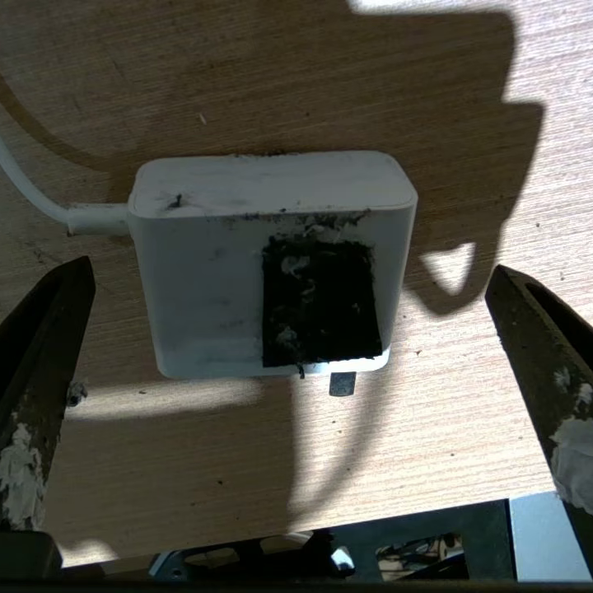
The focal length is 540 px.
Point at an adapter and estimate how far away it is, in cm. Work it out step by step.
Pixel: (271, 263)
Edges: (140, 270), (405, 260)
Size in pixels = √((405 - 140)² + (270 - 260)²) = 265 px
Actual size ≈ 5.4 cm
Distance from the camera = focal length · actual size / size in pixels = 540 · 5.4 / 265 = 11.0 cm
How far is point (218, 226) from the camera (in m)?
0.103
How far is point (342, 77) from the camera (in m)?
0.120
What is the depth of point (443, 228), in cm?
14.4
